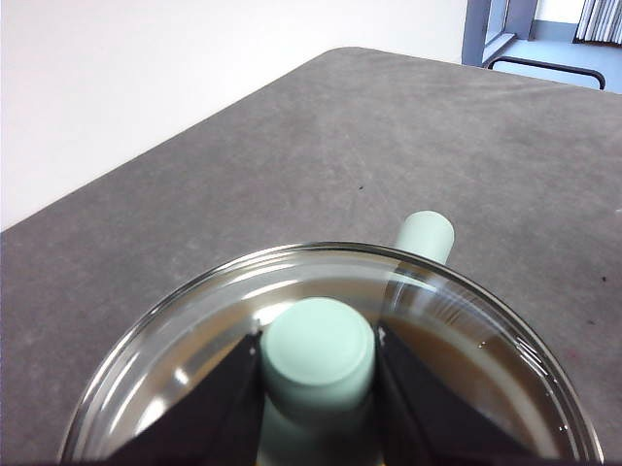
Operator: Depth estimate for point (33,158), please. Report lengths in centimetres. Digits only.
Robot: 47.9
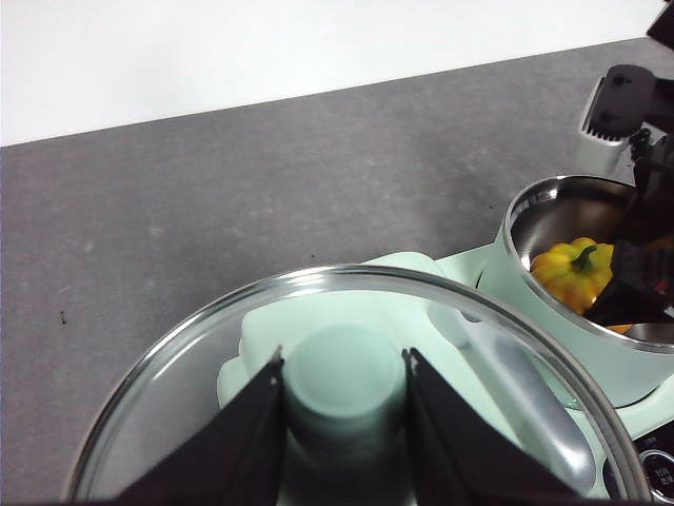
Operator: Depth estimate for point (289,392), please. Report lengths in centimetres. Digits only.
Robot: 10.1
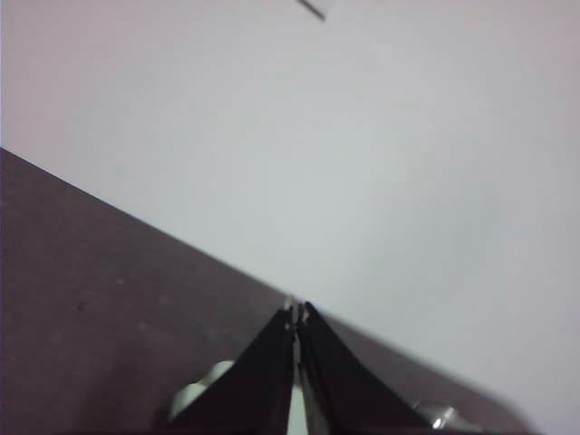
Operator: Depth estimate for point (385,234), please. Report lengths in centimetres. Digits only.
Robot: 83.0
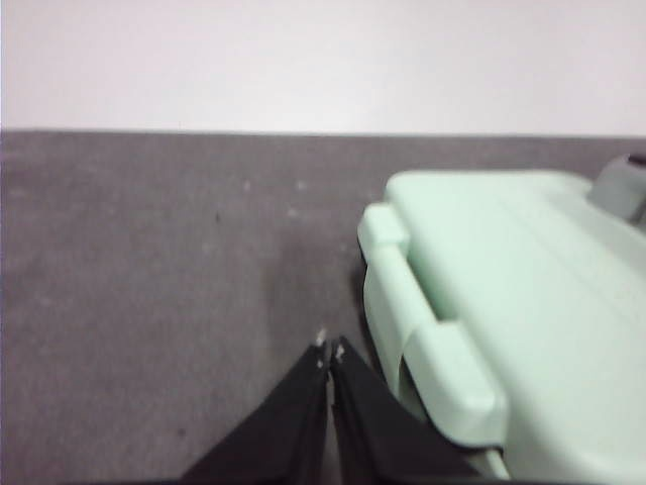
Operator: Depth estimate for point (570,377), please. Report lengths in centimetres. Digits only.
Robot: 17.5
